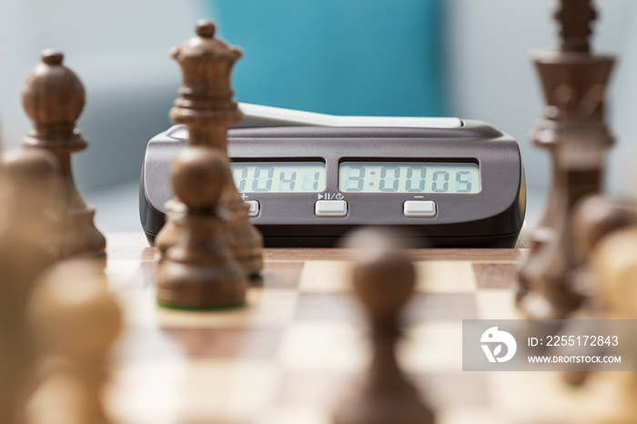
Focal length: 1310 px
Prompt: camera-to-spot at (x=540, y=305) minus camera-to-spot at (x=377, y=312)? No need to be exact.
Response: Looks like 7 cm.

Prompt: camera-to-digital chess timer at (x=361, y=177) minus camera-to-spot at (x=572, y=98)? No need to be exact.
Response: Looks like 16 cm.

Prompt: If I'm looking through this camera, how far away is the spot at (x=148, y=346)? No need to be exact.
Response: I'd estimate 41 cm.

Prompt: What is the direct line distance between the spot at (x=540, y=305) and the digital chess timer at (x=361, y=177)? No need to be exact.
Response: Best guess: 17 cm.

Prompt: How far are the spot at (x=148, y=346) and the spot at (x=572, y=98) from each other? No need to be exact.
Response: roughly 15 cm

